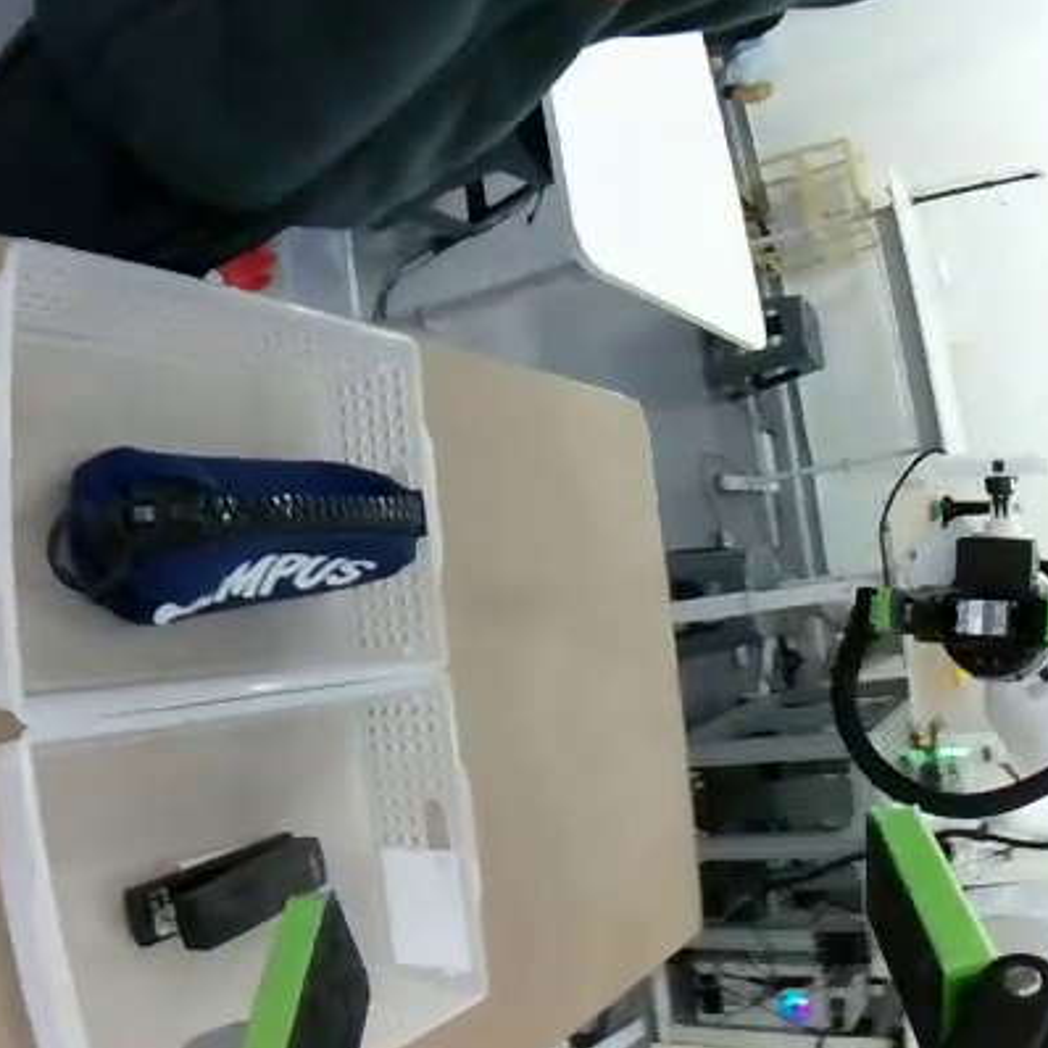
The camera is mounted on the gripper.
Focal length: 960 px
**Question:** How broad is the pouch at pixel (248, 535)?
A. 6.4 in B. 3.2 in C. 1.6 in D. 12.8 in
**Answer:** B

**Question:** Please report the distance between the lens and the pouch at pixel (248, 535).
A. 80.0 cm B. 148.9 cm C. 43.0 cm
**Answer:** C

